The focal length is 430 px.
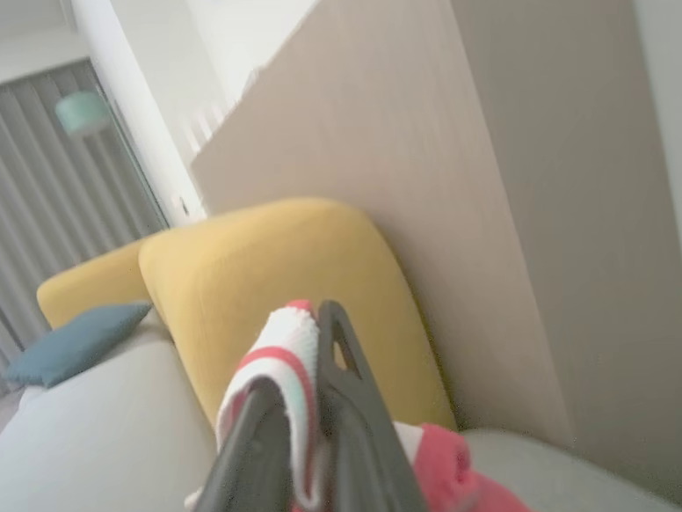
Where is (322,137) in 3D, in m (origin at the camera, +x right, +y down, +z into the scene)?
(-0.029, -0.181, 0.678)

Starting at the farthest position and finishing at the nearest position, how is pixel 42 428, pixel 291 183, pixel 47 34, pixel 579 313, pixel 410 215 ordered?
pixel 47 34, pixel 42 428, pixel 291 183, pixel 410 215, pixel 579 313

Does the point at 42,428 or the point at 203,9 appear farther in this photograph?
the point at 203,9

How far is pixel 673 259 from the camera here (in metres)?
0.55

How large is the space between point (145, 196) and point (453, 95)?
11.376 feet

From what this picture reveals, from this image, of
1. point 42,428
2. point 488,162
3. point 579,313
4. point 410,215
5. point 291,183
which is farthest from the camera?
point 42,428

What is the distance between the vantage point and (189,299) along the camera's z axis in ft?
1.63

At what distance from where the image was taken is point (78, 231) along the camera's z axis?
3.22 metres

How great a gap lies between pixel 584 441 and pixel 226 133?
3.258ft

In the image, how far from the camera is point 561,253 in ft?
1.49

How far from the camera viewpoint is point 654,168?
51.8 centimetres

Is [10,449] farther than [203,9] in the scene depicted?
No

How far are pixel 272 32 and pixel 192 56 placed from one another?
2.196 feet

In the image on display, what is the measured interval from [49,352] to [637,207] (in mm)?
1737

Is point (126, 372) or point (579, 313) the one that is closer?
point (579, 313)

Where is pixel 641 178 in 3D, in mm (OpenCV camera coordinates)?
(336, -87, 508)

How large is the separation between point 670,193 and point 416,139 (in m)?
0.31

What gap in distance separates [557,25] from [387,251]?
0.29 metres

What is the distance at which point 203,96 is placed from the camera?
1.73 meters

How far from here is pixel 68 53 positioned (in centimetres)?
314.7

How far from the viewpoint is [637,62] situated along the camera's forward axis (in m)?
0.50

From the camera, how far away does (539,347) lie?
1.531 feet

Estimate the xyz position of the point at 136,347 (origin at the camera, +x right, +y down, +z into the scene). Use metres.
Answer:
(-0.731, 0.325, 1.483)
